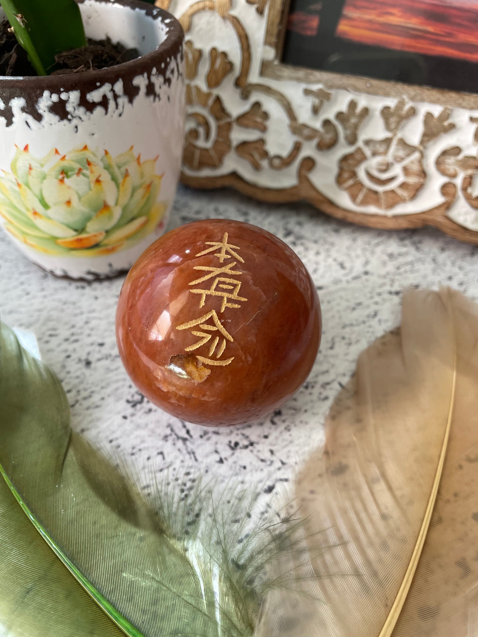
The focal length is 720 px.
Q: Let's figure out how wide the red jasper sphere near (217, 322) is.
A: 0.055 m
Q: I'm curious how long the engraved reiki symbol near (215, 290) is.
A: 0.035 m
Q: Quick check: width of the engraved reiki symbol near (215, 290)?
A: 0.015 m
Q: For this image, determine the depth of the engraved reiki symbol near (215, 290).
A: 0.190 m
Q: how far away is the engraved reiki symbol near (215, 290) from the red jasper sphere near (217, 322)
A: 0.009 m
